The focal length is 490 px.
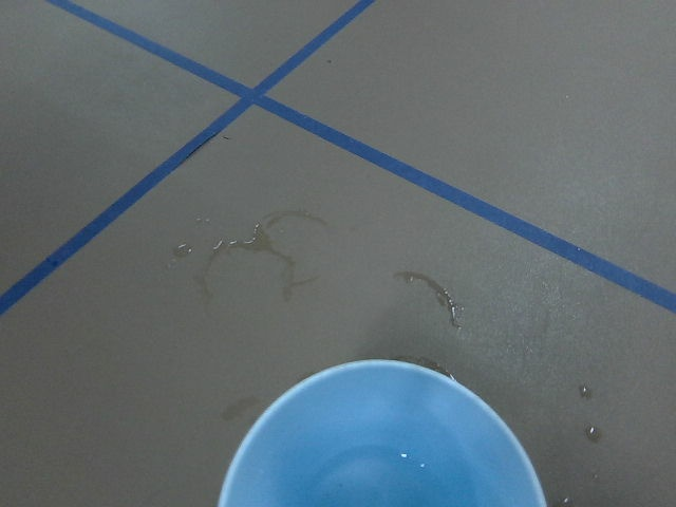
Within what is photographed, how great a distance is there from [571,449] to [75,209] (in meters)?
0.275

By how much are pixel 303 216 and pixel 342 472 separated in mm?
133

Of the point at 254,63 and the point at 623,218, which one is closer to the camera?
the point at 623,218

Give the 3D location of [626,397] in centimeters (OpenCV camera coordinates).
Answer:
(12.3, 6.2, 20.8)

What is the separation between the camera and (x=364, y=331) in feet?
0.750

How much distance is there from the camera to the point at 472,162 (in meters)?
0.283

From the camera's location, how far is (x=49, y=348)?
0.230 metres

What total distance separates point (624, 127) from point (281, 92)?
0.705 ft

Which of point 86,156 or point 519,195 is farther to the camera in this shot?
point 86,156

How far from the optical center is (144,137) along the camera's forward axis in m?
0.304

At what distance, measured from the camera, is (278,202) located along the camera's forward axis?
272 mm

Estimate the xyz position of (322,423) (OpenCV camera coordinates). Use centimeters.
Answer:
(-0.5, 6.0, 17.0)

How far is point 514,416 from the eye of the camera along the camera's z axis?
0.205 m

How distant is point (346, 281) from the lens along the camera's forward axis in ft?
0.799

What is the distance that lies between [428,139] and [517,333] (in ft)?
0.423

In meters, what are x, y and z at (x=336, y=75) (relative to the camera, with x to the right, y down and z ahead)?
(-0.001, -0.119, 0.330)

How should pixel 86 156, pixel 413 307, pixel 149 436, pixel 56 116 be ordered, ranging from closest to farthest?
pixel 149 436
pixel 413 307
pixel 86 156
pixel 56 116

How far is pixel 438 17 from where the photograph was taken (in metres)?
0.361

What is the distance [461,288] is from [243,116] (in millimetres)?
175

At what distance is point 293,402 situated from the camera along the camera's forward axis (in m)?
0.154

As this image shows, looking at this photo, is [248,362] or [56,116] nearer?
[248,362]

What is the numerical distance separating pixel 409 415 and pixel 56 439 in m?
0.150

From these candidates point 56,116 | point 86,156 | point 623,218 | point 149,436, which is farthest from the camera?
point 56,116
